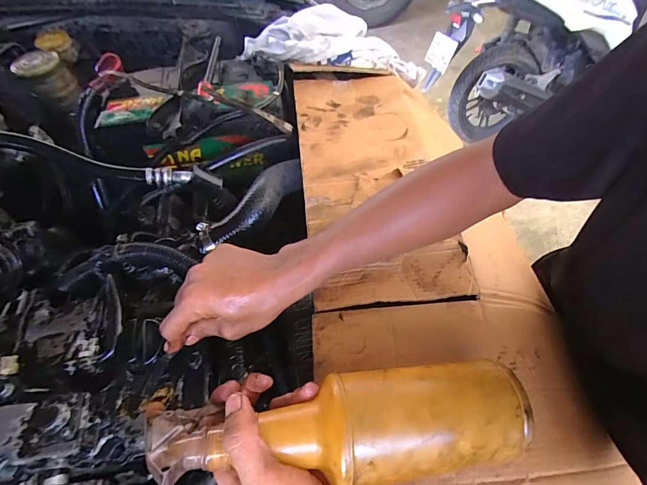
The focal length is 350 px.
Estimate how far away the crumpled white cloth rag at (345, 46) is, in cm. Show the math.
Edges: (245, 39), (424, 72)
True span ≈ 36.0 cm
Span in the image = √((424 - 245)² + (72 - 39)²) = 182 px
Distance = focal length · true span / span in the image = 350 · 36.0 / 182 = 69.2 cm
